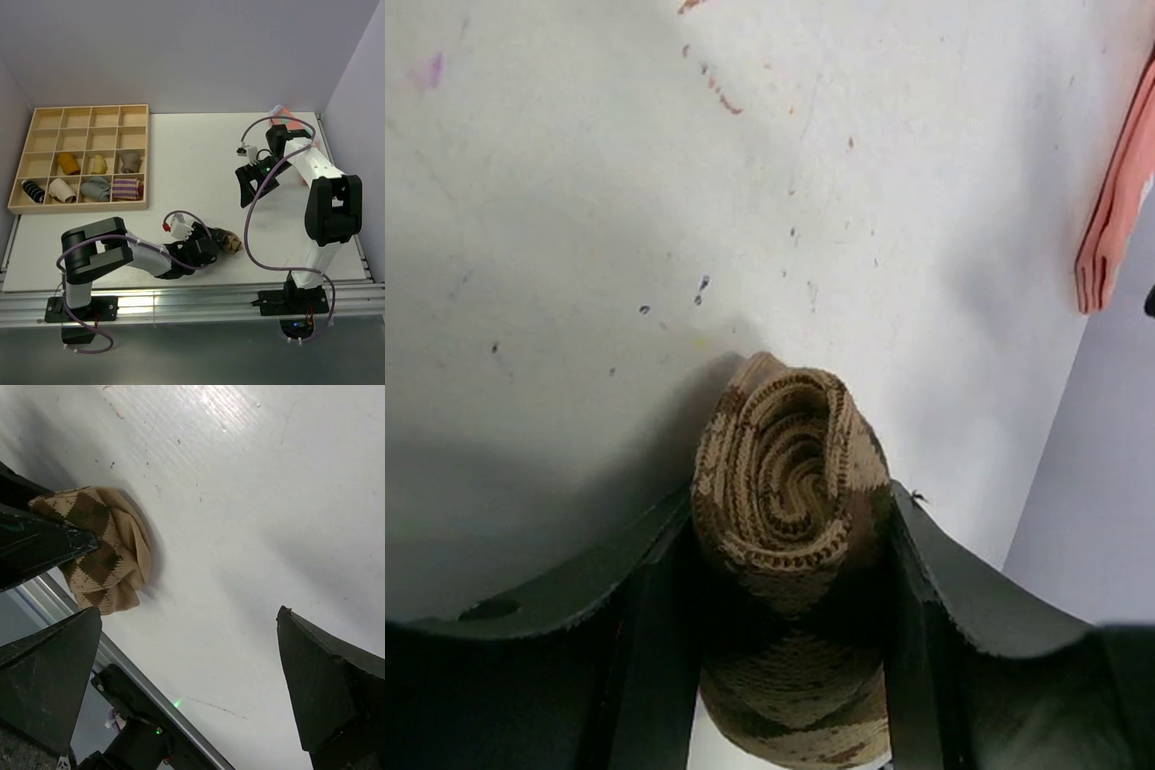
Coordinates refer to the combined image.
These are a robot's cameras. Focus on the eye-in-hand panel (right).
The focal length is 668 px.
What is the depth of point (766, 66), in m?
0.135
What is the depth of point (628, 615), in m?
0.078
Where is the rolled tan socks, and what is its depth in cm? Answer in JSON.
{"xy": [790, 485], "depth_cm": 12.8}
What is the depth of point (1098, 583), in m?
0.549
